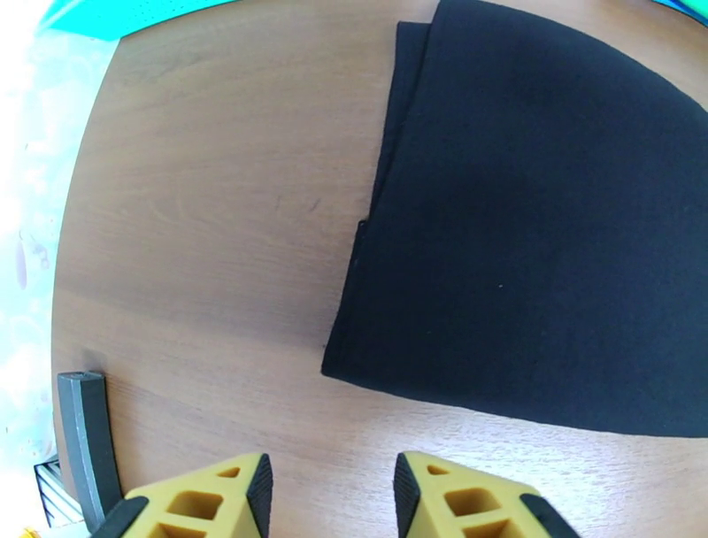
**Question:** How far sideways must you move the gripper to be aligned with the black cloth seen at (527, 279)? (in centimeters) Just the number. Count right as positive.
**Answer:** +9.1

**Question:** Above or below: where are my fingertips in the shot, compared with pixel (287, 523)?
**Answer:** above

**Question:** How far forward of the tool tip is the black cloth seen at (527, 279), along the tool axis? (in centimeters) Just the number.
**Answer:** 9.1

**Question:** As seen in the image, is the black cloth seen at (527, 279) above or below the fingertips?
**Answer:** above

